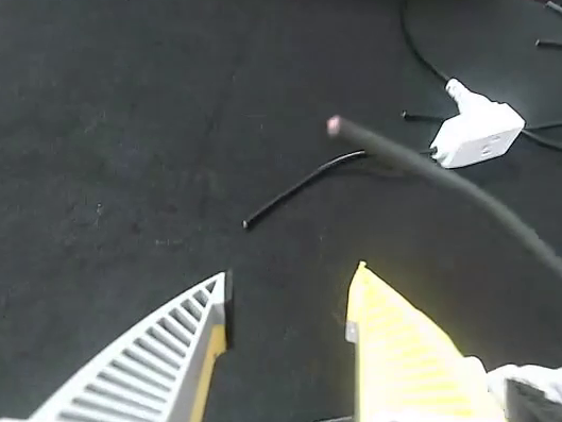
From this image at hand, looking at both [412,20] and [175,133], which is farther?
[412,20]

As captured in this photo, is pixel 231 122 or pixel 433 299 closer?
pixel 433 299

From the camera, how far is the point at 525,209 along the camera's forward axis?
0.964 ft

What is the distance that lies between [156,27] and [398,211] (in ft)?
0.65

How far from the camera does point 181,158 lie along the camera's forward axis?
0.27 metres

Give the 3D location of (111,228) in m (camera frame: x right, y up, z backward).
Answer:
(-0.088, -0.009, -0.247)

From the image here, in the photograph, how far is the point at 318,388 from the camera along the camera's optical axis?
22.6 centimetres

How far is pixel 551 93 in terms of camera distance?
346 millimetres

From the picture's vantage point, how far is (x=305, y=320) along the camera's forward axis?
241 millimetres

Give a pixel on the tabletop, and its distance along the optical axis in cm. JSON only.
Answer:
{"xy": [86, 110], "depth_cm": 27.9}

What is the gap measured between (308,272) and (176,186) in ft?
0.28

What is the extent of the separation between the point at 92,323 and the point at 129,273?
0.093ft

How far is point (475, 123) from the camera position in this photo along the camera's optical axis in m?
0.28

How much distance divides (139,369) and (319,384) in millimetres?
153

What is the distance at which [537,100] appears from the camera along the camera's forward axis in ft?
1.12

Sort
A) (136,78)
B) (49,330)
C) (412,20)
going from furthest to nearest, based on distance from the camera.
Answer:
(412,20) → (136,78) → (49,330)

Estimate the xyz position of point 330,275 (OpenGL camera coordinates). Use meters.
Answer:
(0.026, -0.034, -0.254)

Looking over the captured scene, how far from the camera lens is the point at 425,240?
27.3 cm
